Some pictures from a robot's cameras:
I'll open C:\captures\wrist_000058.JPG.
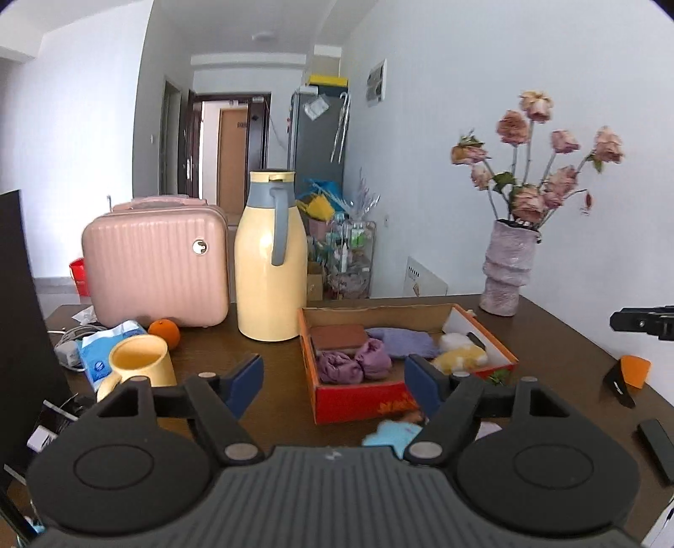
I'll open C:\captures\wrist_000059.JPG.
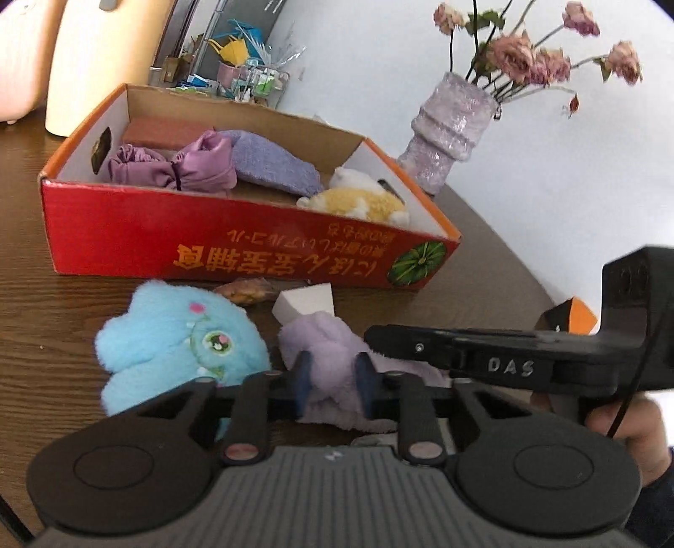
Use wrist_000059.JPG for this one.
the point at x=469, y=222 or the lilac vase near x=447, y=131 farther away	point at x=469, y=222
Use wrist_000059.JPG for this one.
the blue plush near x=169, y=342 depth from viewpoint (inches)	5
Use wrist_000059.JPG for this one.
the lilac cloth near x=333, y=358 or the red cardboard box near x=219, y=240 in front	lilac cloth
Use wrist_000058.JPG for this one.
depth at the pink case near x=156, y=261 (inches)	20
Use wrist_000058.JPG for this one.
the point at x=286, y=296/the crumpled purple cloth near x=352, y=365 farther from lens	point at x=286, y=296
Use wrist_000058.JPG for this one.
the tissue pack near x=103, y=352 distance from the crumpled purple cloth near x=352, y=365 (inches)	16
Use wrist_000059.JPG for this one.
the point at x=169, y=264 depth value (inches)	7
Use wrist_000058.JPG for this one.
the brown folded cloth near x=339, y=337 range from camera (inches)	22
